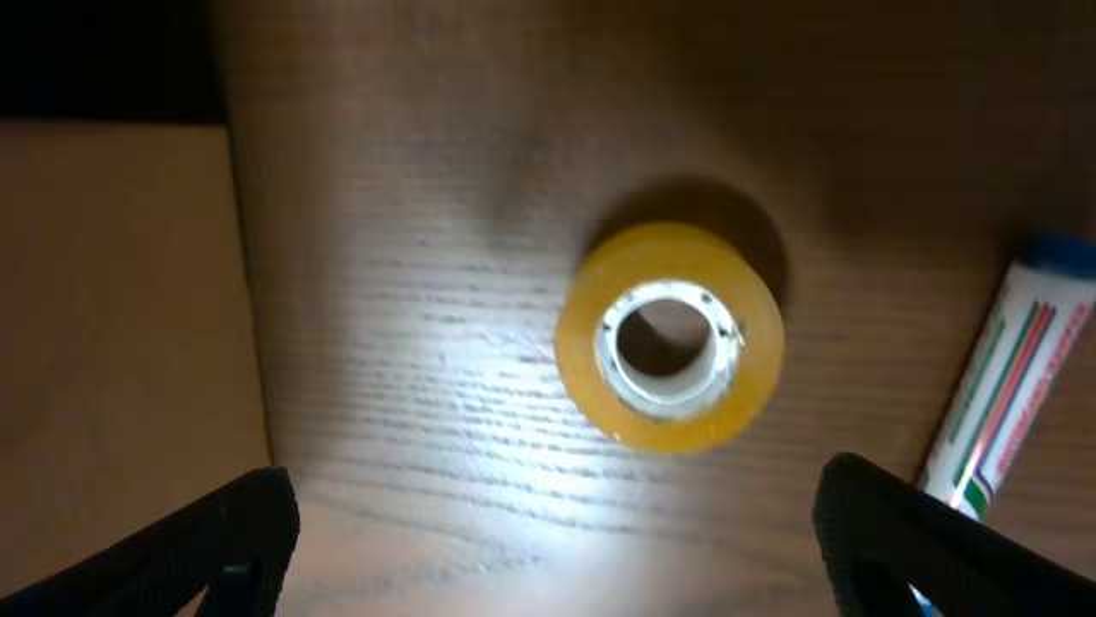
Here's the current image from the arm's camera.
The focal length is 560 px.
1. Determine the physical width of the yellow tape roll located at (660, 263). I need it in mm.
55 mm.
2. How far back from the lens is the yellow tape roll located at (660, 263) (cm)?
12.7 cm.
